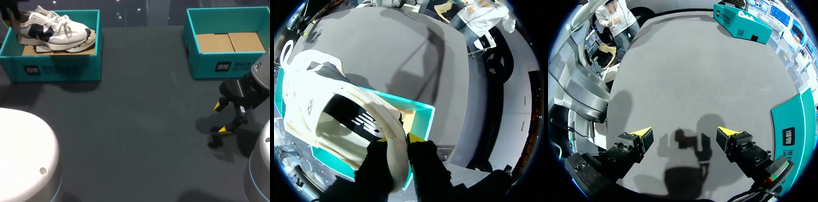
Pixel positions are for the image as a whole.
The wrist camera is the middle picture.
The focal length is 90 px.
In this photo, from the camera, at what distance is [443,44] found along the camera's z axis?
0.393 m

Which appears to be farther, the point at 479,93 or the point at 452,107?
the point at 479,93

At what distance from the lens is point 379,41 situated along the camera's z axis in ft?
1.103

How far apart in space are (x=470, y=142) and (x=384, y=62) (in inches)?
77.51

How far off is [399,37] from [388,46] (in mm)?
82

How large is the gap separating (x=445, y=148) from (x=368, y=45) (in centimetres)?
62.6

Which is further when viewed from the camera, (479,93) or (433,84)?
(479,93)

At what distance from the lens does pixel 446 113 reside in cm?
37.6

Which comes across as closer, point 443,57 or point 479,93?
point 443,57

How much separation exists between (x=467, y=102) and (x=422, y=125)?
0.332m

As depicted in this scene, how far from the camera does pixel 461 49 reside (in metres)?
0.418

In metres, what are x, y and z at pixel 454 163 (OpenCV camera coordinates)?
(0.967, 1.248, 1.243)

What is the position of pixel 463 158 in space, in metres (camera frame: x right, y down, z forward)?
(1.215, 1.229, 1.284)

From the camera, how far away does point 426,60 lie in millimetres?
369

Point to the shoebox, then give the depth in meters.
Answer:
(419, 116), 0.292 meters

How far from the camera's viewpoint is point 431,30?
386 mm

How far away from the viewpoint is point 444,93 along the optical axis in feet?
1.238

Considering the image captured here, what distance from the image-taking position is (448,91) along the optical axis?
0.382 meters
